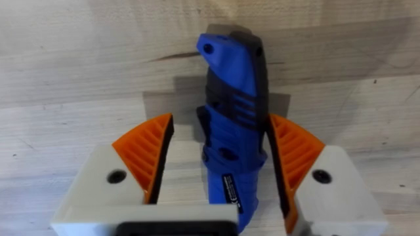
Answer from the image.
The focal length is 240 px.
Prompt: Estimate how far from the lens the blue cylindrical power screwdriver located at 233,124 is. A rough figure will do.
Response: 0.16 metres.

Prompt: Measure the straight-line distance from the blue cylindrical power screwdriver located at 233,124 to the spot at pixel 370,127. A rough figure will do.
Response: 0.13 metres.

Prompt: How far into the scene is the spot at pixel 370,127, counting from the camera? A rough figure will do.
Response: 0.20 metres.

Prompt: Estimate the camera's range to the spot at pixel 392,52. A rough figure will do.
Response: 0.16 metres.

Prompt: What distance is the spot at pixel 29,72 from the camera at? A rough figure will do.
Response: 0.18 metres.

